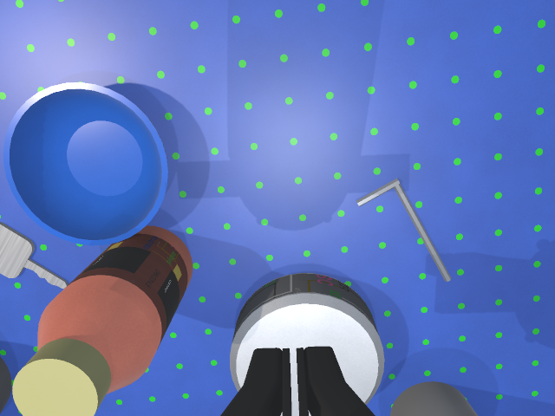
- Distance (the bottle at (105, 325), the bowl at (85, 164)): 11.1 cm
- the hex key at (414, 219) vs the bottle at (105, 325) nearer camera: The bottle
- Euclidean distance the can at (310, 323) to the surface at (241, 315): 4.4 cm
